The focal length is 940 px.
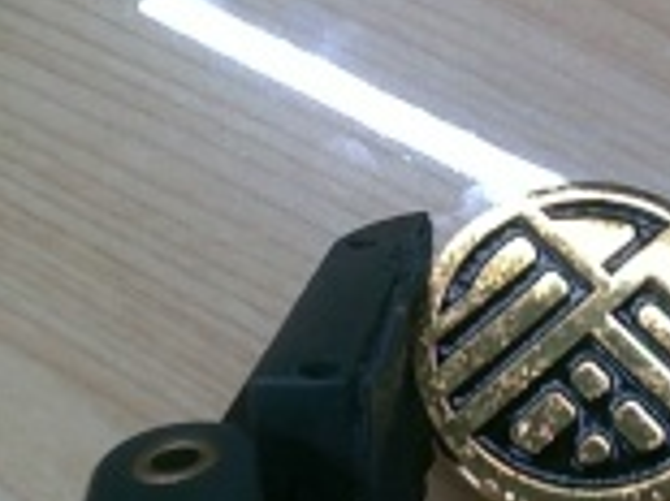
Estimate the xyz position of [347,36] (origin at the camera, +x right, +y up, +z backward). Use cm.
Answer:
(0.2, 3.2, -14.1)

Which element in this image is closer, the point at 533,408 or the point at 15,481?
the point at 533,408

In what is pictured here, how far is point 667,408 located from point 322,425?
3.1cm

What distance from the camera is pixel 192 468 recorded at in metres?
0.07

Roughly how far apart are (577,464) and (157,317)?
0.07 meters

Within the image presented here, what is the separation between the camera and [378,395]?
74mm

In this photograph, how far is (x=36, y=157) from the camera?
0.470 feet

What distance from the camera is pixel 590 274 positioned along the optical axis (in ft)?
0.28

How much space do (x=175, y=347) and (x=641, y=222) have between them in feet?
0.21

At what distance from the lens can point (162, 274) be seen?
0.13 m

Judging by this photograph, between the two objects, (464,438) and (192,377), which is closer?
(464,438)

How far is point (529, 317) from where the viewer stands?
0.284 feet

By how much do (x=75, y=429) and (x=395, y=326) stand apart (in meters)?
0.06

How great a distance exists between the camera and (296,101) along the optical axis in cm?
13.8

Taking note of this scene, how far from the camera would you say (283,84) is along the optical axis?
140 millimetres

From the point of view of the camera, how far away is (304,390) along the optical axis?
0.07m

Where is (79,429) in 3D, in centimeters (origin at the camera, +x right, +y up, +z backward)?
(-3.0, -2.2, -12.4)

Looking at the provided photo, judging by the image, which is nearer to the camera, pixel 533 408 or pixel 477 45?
pixel 533 408

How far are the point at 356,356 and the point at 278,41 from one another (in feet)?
0.27

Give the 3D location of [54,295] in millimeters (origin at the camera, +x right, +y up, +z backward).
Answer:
(-35, -6, -133)
